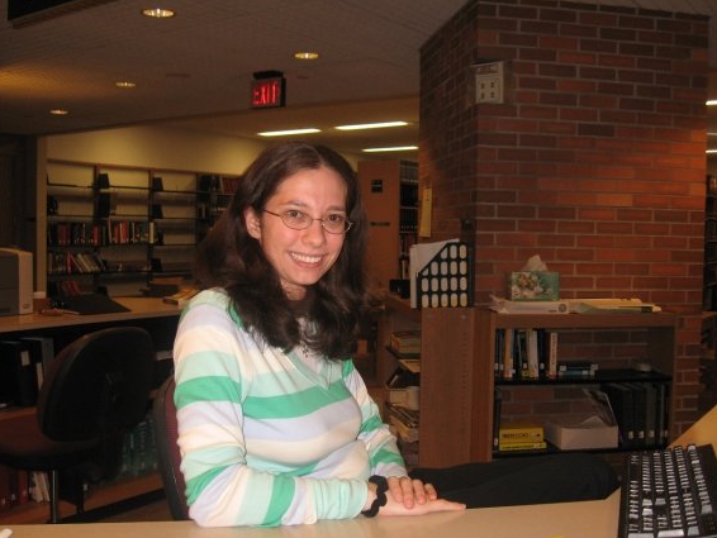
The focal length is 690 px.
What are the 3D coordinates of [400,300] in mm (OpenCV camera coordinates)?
(260, 194, 4245)

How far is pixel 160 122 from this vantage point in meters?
8.55

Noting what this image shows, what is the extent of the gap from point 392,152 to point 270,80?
24.2 feet

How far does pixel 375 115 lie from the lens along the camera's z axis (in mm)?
8414

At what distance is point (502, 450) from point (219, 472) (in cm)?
258

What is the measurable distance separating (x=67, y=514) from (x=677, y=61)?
3908 millimetres

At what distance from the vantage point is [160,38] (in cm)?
459

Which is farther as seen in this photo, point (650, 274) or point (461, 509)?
point (650, 274)

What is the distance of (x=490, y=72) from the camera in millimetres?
3511

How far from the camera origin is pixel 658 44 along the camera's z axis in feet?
12.3

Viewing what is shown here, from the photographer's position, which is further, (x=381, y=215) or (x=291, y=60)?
(x=381, y=215)

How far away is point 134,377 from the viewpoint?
278 centimetres

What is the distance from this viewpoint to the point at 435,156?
431cm

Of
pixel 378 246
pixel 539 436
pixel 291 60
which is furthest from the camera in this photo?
pixel 378 246

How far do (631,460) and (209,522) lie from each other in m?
0.83

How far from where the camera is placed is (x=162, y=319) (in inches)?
153

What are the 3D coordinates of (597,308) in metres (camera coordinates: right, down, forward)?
(1.16, 0.19, 3.37)

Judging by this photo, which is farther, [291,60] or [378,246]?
[378,246]

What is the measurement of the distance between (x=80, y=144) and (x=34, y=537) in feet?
30.2

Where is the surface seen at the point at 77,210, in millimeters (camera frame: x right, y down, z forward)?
(-3820, -794, 9475)

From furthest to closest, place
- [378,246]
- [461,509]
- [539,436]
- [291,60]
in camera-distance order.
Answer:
1. [378,246]
2. [291,60]
3. [539,436]
4. [461,509]

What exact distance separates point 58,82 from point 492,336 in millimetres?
4716

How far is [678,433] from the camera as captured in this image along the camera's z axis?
12.3 ft
